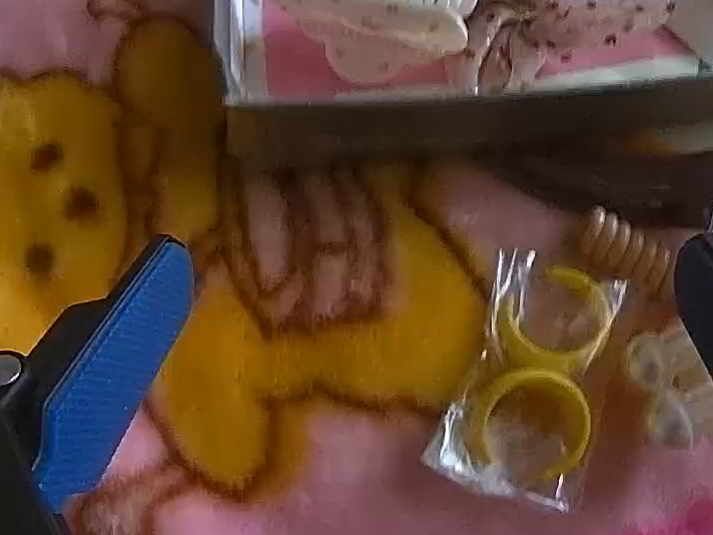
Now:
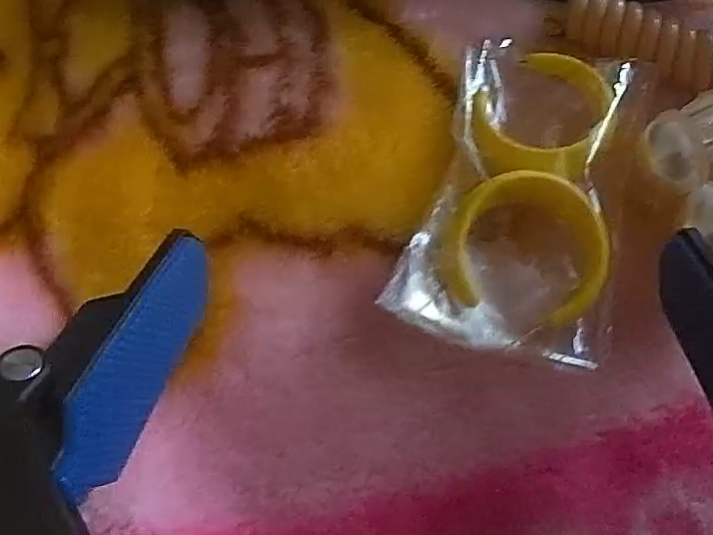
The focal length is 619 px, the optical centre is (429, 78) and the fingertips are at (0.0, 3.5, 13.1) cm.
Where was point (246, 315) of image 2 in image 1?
[316, 456]
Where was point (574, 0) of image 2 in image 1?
[590, 223]
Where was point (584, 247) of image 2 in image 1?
[573, 430]
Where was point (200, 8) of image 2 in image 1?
[277, 185]
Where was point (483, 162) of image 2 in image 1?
[505, 356]
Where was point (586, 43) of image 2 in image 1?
[595, 260]
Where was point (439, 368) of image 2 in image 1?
[457, 504]
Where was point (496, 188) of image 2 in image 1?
[514, 382]
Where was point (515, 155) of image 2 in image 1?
[530, 355]
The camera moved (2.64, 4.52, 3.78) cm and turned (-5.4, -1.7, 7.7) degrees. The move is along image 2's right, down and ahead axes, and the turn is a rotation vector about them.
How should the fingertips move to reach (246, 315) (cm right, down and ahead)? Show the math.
In image 1: (316, 456)
Lens distortion: significant, but it mostly cancels in the depth
With the camera's turn undone = (316, 456) rotated by (5.4, 1.7, -7.7) degrees = (385, 389)
Parallax in x = 385 - 246 = 139 px
Pixels from centre = 385 - 429 = -44 px
Depth = (focal length × move right - pixels from centre × move ahead) / parallax = (619 × 2.64 - (-44) × 3.78) / 139 = (1634.16 - (-166.32)) / 139 = 1800.48 / 139 = 13.0 cm
Right of the camera ≈ -4.1 cm
Down from the camera ≈ 5.4 cm
From the fingertips = (right, down, depth) - fingertips = (-4.1, 5.4, 13.0) - (0.0, 3.5, 13.1) = (-4.1, 1.9, -0.1) cm
Would closing now pinch that exact spot? no
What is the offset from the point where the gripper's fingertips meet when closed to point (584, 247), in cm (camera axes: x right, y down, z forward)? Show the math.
In image 1: (573, 430)
Lens distortion: too large to triangulate
Estimated depth ≈ 13.1 cm
Right of the camera ≈ 3.4 cm
Down from the camera ≈ 3.8 cm
From the fingertips = (right, down, depth) - fingertips = (3.4, 3.8, 13.1) - (0.0, 3.5, 13.1) = (3.4, 0.3, 0.0) cm
Would closing now pinch that exact spot? maybe
